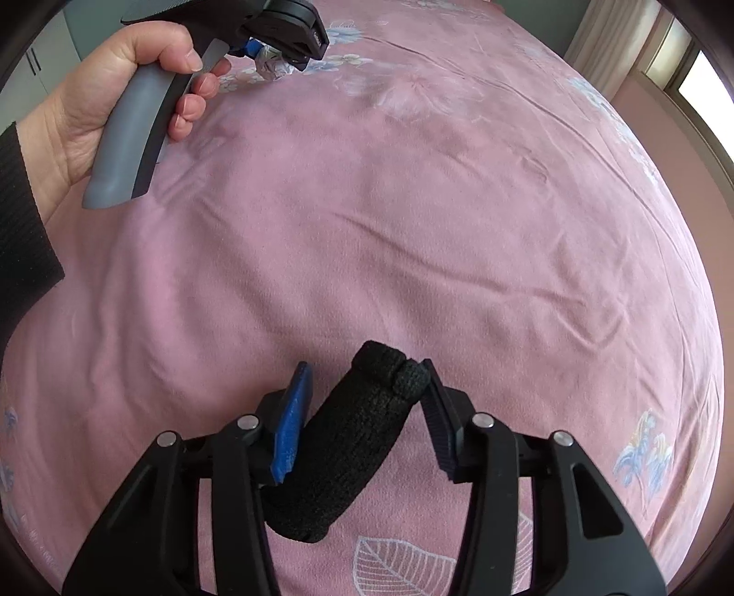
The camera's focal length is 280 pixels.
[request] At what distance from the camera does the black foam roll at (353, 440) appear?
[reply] 0.09 metres
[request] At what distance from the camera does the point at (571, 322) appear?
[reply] 0.14 metres
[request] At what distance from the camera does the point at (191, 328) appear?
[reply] 0.13 metres
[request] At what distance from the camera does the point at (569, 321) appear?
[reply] 0.14 metres
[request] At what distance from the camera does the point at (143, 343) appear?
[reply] 0.12 metres
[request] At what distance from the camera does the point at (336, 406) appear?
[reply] 0.10 metres
